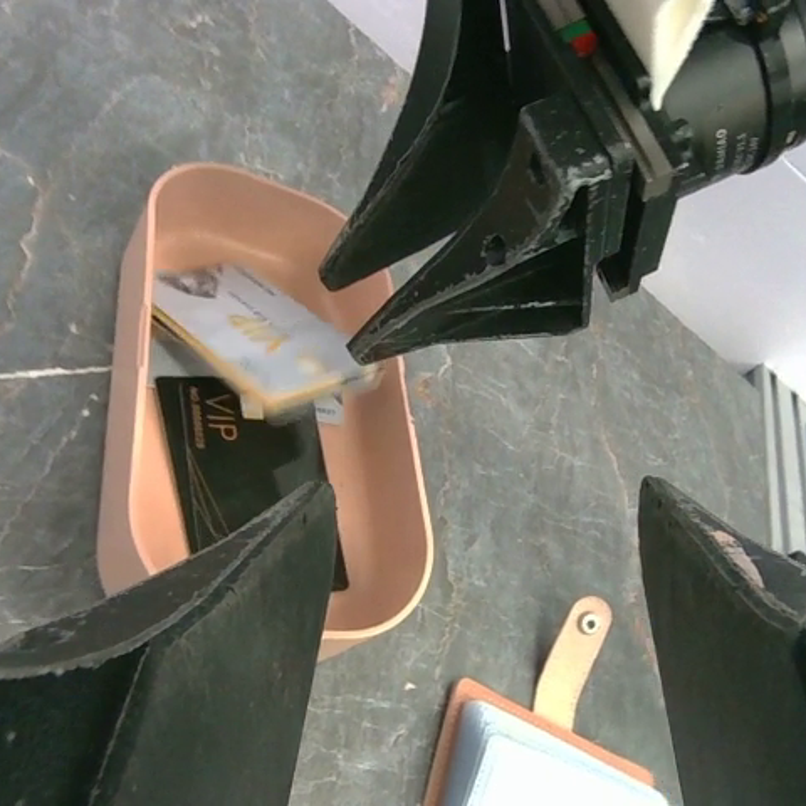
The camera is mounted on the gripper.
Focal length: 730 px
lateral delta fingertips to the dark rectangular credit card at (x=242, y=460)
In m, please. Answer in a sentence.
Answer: Centering the tool tip on the dark rectangular credit card at (x=242, y=460) calls for a sideways translation of 0.09 m left.
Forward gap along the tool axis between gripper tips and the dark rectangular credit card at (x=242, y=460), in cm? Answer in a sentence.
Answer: The fingertips would come level with the dark rectangular credit card at (x=242, y=460) after a forward move of 7 cm.
